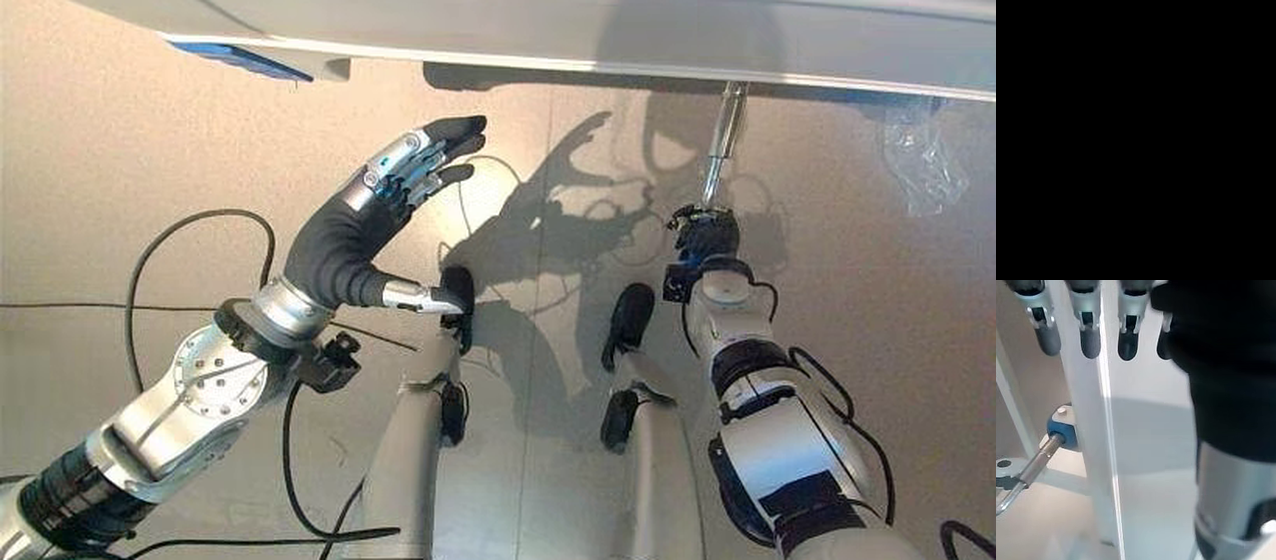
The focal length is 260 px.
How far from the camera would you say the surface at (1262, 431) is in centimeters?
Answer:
6 cm.
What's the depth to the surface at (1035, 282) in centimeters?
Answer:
11 cm.
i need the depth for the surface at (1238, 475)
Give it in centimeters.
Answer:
8 cm.
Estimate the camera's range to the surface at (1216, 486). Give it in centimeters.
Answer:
8 cm.
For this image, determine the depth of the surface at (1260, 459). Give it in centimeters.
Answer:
7 cm.
